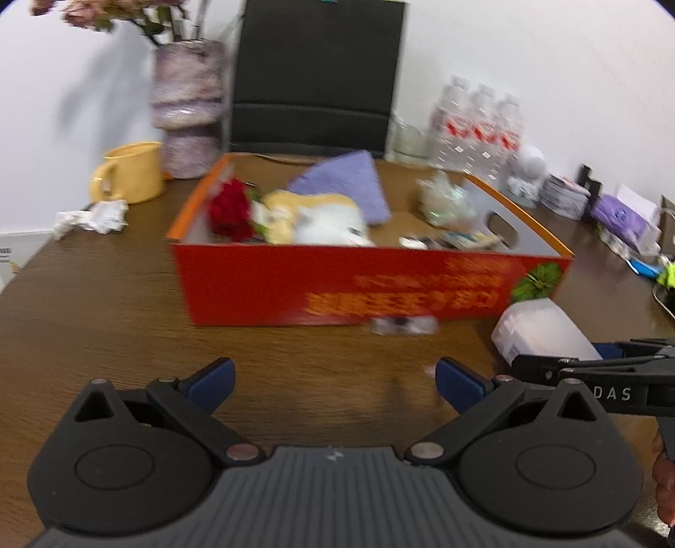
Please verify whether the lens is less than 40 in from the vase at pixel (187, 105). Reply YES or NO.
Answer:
YES
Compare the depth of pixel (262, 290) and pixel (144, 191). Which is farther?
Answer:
Pixel (144, 191)
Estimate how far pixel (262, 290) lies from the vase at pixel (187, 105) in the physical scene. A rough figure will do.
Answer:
About 15 in
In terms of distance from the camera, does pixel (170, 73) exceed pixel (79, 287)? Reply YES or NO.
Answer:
YES
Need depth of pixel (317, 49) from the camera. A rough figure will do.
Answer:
About 15 in
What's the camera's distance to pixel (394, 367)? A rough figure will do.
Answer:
About 8 in
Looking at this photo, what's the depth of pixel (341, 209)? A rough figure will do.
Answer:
About 10 in
